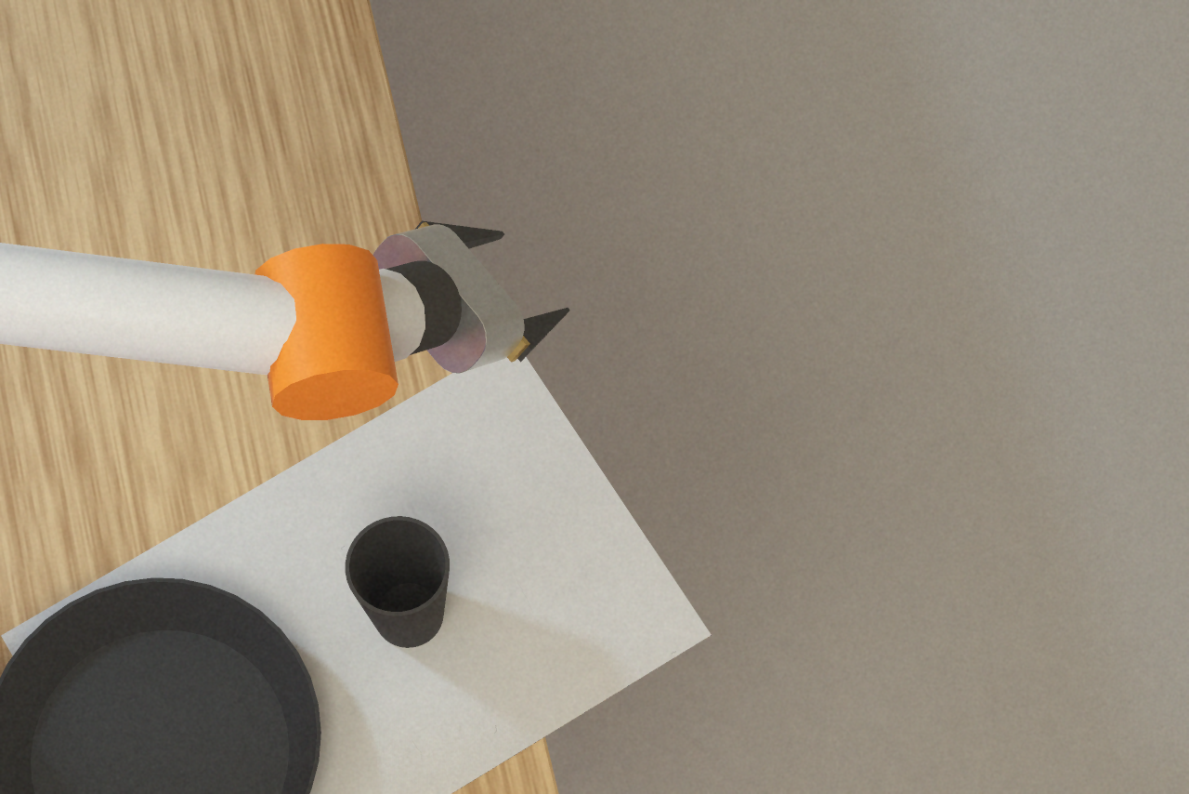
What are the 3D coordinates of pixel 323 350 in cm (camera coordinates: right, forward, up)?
(-17.1, 194.3, 2.9)

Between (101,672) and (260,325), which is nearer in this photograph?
(260,325)

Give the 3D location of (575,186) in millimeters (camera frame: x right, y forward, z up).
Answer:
(-19, 3127, 214)

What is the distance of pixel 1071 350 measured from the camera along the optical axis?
3056 millimetres

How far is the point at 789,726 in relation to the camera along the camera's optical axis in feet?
9.583

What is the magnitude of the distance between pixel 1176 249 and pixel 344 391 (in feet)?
4.441

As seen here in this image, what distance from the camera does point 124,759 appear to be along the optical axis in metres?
2.213

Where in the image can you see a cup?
[400, 578]

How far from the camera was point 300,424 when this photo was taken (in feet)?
7.579

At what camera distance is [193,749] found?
2.215 m

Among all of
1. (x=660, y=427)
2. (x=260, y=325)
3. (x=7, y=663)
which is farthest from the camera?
(x=660, y=427)

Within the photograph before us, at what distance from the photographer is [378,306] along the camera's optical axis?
1978 mm

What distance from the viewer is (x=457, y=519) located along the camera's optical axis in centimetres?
228.0

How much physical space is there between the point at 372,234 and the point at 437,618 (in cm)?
33.0

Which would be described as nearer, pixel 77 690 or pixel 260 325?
pixel 260 325

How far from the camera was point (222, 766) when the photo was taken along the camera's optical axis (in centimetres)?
221.0

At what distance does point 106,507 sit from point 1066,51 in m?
1.303

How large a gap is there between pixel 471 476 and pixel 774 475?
0.769 m
